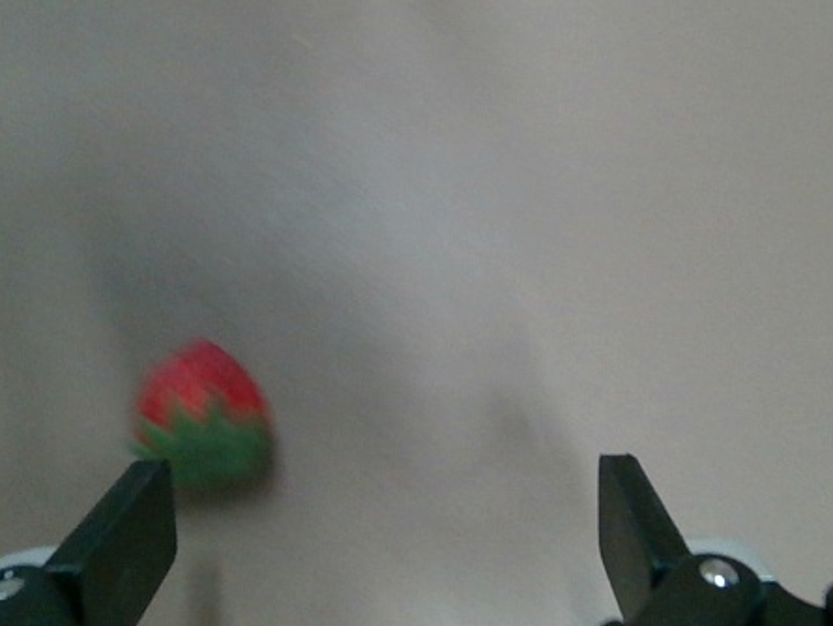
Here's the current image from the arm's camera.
5 cm wide hole, the strawberry at column 203, row 420 pass or not
True or false?
true

